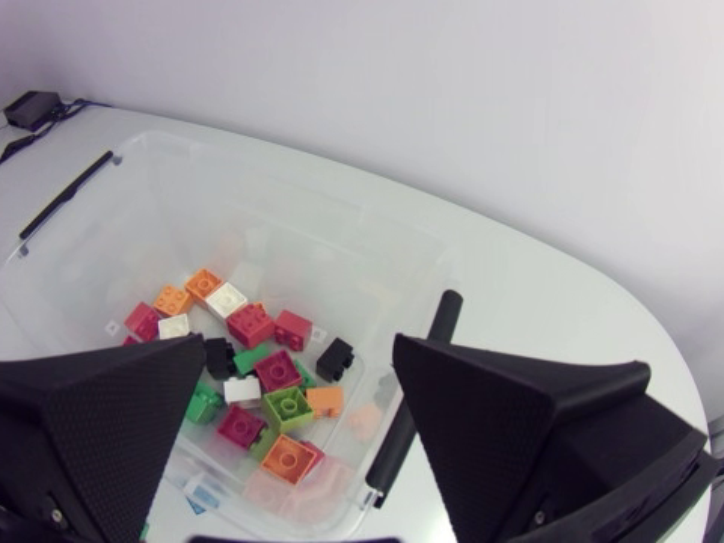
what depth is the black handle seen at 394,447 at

0.130 m

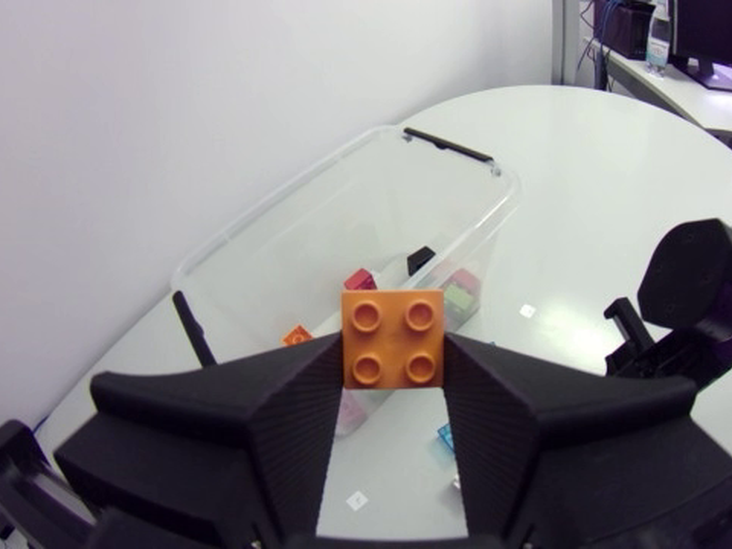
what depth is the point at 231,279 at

0.327 m

